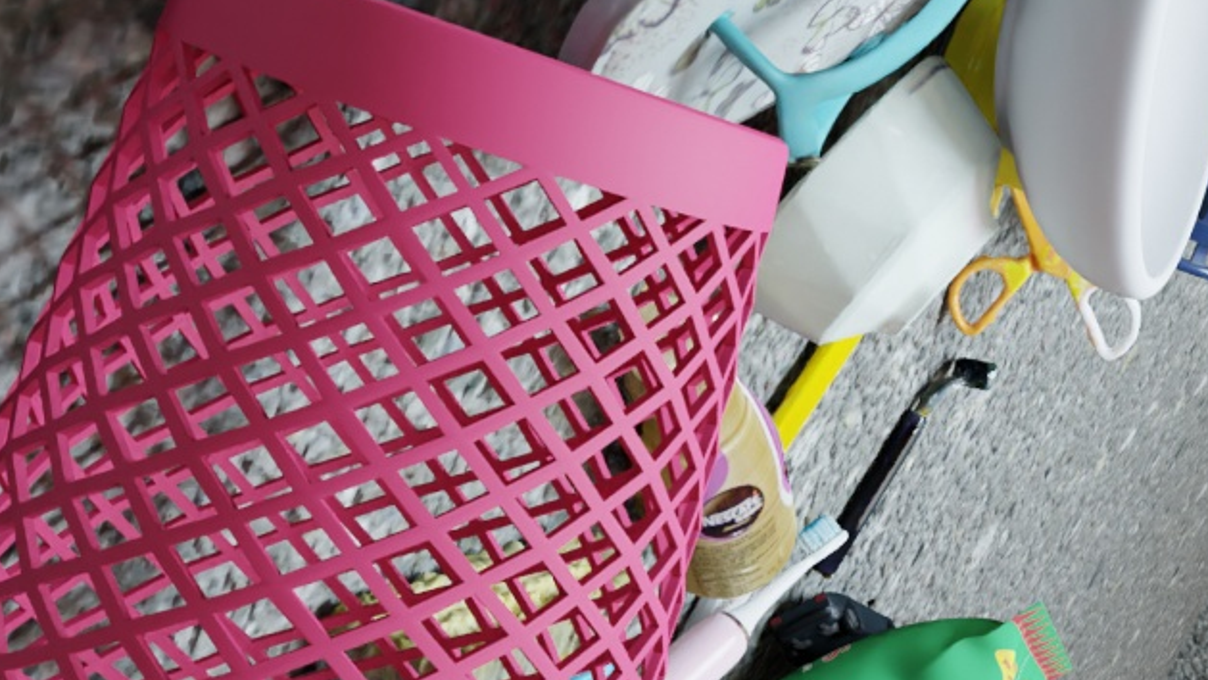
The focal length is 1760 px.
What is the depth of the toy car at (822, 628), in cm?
95.1
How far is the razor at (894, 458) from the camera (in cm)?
93.4
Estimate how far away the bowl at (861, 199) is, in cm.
64.0
